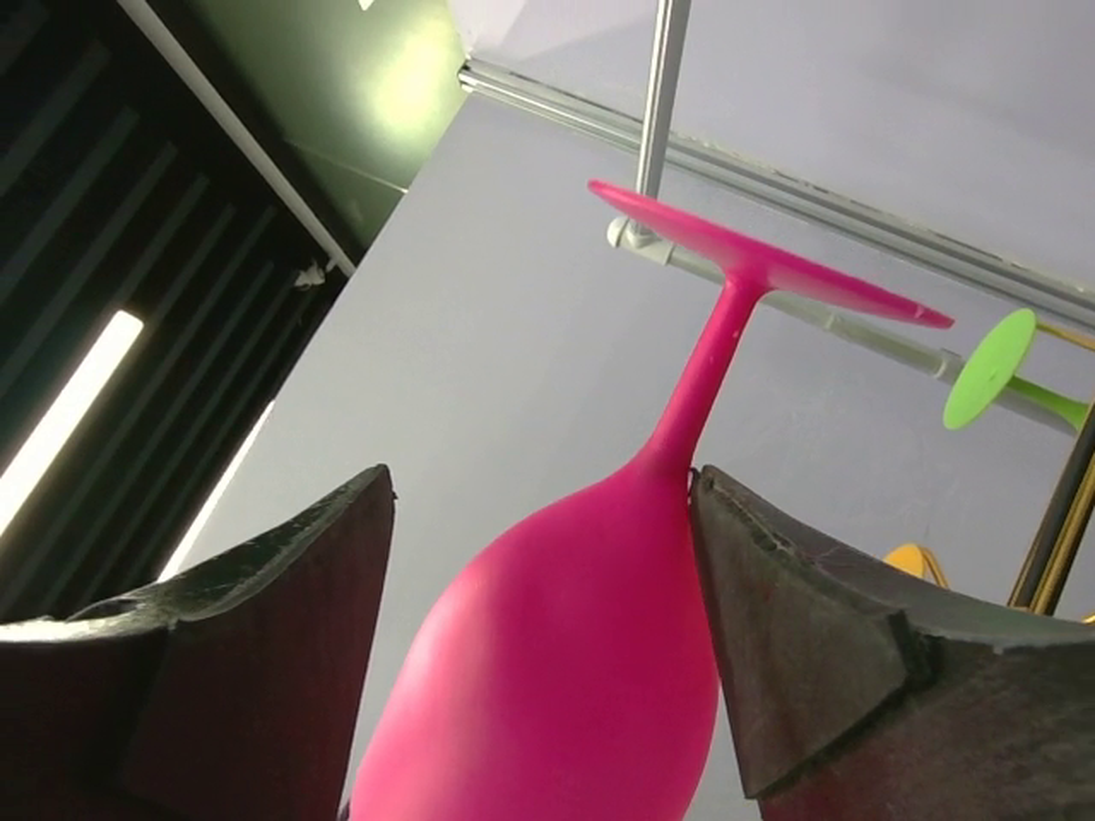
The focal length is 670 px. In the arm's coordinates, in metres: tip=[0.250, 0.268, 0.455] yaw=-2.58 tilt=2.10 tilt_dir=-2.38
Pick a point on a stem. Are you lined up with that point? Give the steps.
Stem: pixel (671, 445)
Spot straight below the gripper: (593, 518)
Error right in the image ≈ 0.020 m
Error up in the image ≈ -0.010 m (measured in the arm's xy plane; from this camera angle, the point appears above the landing spot)
Image right, in the arm's axes = (cos(yaw), sin(yaw)) = (cos(-2.58), sin(-2.58)) = (-0.846, -0.533)
Image up, in the arm's axes = (-sin(yaw), cos(yaw)) = (0.533, -0.846)
Move = error right × image right + error up × image up = 0.020 × (-0.846, -0.533) + (-0.010) × (0.533, -0.846) = (-0.022, -0.002) m
Goal = tip + move = (0.250, 0.268) + (-0.022, -0.002) = (0.228, 0.266) m
Distance to move = √((-0.022)² + (-0.002)²) = 0.022 m
Lined up (within 0.02 m)? 0.022 ≥ 0.02, so no
